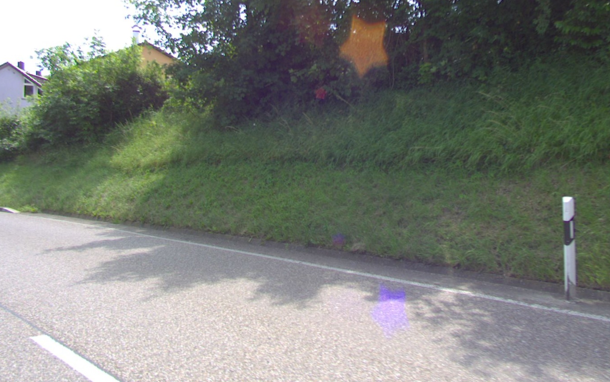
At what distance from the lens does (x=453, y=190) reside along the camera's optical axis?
23.7 ft

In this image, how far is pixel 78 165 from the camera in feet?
56.5

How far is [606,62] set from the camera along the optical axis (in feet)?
26.5

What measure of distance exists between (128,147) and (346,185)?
398 inches

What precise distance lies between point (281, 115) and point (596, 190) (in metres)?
8.78

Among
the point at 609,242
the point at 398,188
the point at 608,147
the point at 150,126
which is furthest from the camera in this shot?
the point at 150,126

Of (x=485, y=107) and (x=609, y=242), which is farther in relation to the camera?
(x=485, y=107)

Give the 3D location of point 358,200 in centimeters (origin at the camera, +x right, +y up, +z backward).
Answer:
(99, -16, -826)

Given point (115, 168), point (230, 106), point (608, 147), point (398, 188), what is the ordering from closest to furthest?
point (608, 147) < point (398, 188) < point (230, 106) < point (115, 168)

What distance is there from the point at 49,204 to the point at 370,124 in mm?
11654

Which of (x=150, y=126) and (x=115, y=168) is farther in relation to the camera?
(x=150, y=126)

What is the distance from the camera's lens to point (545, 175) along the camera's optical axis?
659 cm

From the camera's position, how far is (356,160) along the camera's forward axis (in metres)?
9.24

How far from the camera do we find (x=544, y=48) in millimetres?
9139

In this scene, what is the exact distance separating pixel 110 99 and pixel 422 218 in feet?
50.5

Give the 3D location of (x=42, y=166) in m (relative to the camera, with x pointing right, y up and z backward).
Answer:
(-10.86, 1.02, -19.01)

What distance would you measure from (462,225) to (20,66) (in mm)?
56586

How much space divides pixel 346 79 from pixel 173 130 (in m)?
7.26

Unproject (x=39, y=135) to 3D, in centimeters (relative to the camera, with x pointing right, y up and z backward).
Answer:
(-1149, 236, -1981)

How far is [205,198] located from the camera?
1090 cm

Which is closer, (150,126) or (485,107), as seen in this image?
(485,107)

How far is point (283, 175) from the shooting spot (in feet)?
33.3

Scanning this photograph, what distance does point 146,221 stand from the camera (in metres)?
11.7
